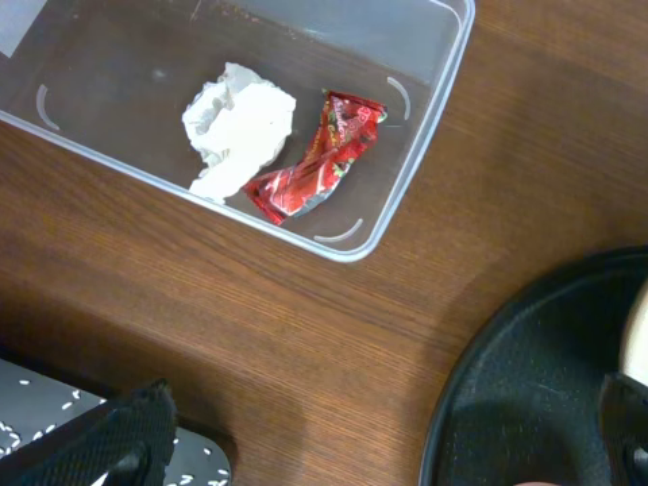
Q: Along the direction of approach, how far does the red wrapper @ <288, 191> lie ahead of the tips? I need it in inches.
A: Roughly 8.4 inches
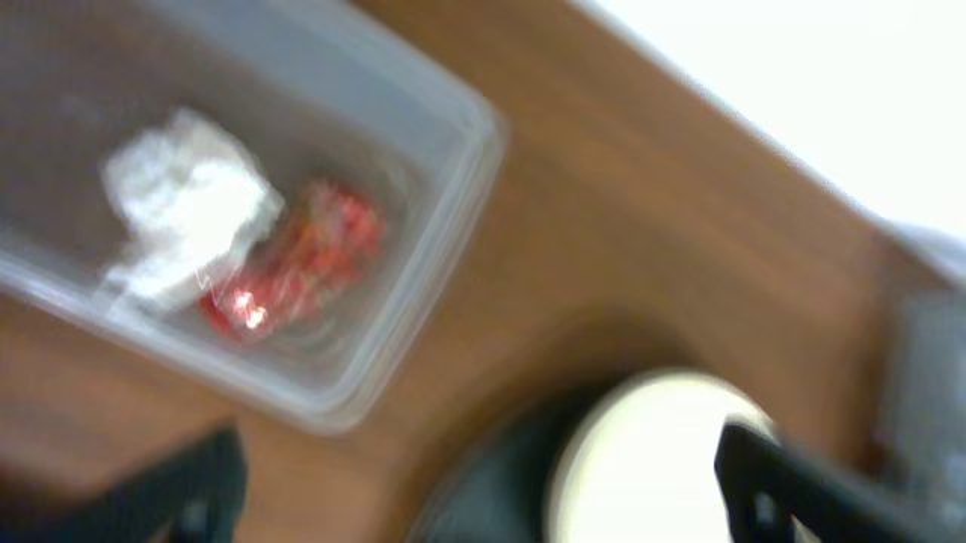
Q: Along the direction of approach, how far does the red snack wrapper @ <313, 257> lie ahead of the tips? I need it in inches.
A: Roughly 7.8 inches
